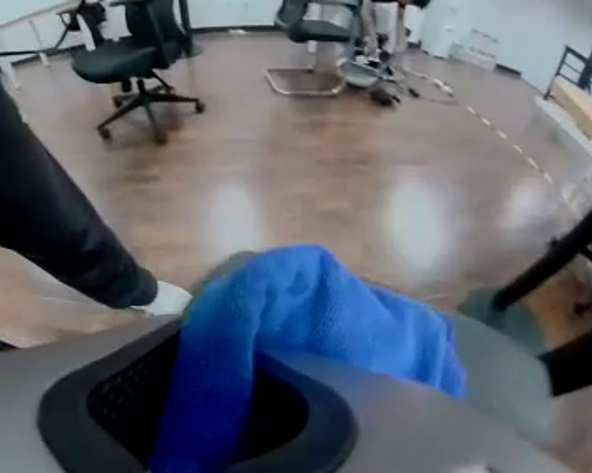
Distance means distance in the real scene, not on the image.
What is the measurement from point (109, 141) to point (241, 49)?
1.798 metres

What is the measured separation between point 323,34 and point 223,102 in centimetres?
75.5

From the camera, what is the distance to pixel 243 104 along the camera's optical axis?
56.44 inches

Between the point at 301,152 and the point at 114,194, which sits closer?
the point at 114,194

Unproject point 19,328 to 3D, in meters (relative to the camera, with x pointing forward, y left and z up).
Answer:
(0.523, 0.897, -0.384)

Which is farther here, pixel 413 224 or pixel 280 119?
pixel 280 119

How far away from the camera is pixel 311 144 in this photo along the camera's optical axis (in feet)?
4.244

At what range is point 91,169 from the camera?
0.917m

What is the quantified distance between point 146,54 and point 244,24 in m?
2.452

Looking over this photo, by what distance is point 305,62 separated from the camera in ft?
6.615

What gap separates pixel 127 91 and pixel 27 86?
1.897 metres

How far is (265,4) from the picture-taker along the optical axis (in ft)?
7.553

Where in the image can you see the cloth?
[313, 318]

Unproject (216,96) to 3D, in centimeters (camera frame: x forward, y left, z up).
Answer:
(145.5, 48.1, 93.3)

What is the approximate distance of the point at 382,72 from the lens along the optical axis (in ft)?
6.345

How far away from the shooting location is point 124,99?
3.781 ft

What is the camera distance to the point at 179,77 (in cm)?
156.2

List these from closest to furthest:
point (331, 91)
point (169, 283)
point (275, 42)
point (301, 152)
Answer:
point (169, 283) → point (301, 152) → point (331, 91) → point (275, 42)
